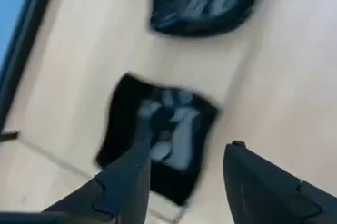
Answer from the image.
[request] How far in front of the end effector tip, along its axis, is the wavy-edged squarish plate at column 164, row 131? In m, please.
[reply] About 0.157 m.
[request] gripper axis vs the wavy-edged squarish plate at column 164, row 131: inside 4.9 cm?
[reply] No.
